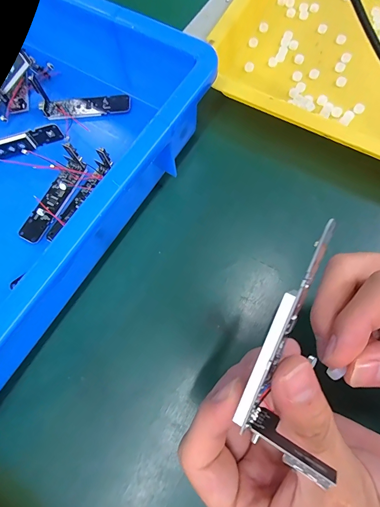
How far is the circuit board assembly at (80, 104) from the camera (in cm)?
27.4
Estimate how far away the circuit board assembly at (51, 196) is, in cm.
25.0
